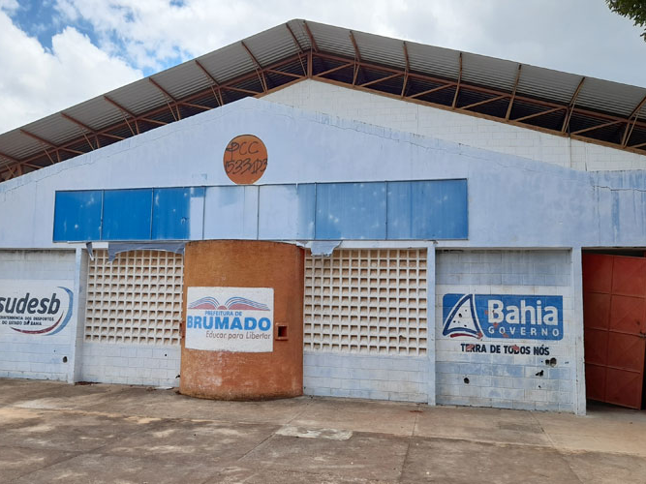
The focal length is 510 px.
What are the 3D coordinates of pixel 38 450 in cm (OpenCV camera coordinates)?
(-383, 281, 690)

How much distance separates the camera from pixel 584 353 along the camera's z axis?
33.2 ft

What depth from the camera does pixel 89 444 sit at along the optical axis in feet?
23.6

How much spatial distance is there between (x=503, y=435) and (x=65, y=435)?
264 inches

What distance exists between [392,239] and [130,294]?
624 cm

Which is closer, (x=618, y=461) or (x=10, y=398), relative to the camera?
(x=618, y=461)

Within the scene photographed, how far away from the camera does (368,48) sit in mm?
17841

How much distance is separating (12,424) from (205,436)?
3.33m

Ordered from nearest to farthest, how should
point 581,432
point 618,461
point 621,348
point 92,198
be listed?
1. point 618,461
2. point 581,432
3. point 621,348
4. point 92,198

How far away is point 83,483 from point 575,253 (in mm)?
8850

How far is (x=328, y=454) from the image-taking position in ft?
22.3

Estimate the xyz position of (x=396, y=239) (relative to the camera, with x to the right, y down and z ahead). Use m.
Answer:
(1.53, -0.05, 10.54)

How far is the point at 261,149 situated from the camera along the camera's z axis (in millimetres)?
11417

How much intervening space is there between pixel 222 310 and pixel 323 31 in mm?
11641

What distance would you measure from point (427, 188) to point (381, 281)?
217 centimetres

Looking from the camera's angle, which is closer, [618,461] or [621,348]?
[618,461]

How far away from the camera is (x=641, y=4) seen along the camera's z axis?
29.9 feet

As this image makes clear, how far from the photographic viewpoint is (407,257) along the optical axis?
34.9 feet

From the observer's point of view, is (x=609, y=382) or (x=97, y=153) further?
(x=97, y=153)

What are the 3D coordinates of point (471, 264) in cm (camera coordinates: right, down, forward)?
(303, 47, 1037)

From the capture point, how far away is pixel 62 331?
481 inches

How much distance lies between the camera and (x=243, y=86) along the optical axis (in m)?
20.6

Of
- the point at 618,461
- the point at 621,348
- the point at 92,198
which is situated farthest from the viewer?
the point at 92,198
